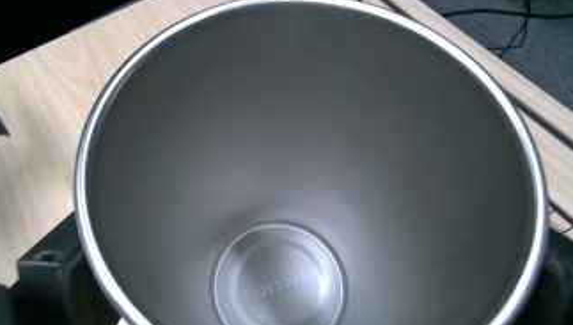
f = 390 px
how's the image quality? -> a bit soft and grainy, but clear enough
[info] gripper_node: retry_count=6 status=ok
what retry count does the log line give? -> the log line gives a retry count of 6.
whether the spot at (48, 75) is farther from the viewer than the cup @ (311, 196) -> Yes
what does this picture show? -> it's a close look down into an empty grey metal cup with a shiny rim, with a light wood surface and some dark gripper parts around it.
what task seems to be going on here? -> it looks like the gripper is picking up or holding a metal cup.
